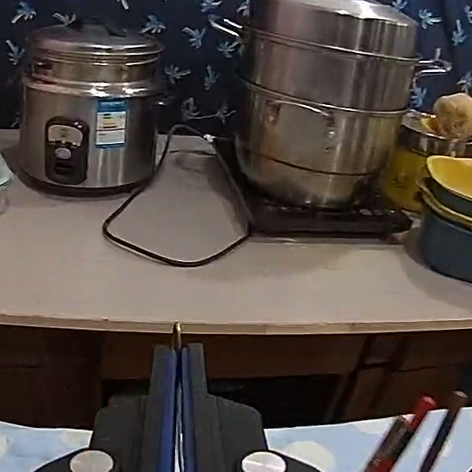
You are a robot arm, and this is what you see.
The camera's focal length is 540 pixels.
Operator: Suppose the lens faces north horizontally: is the rice cooker more to the east or west of the image centre?
Robot: West.
Operator: Sorting detections by x descending, would the rice cooker come after or before an object sitting exactly at the image centre?
Robot: After.
